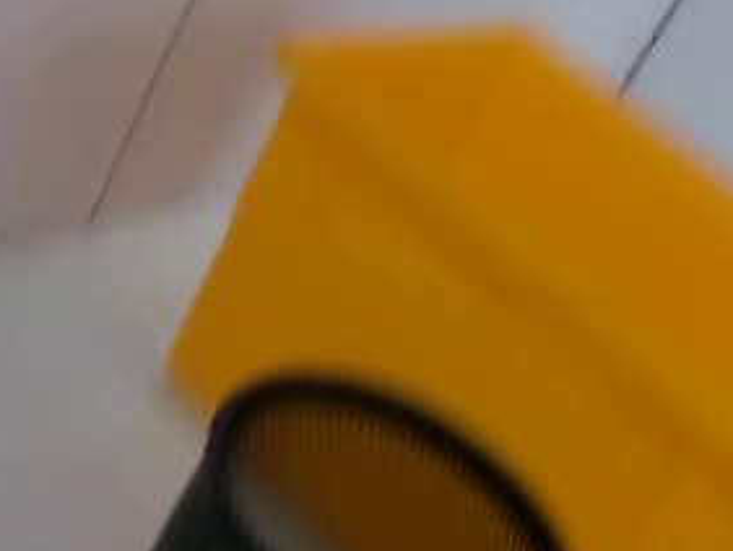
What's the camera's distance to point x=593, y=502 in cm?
41.1
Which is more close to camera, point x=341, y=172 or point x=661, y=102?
point x=341, y=172
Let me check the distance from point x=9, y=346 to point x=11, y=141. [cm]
6.6
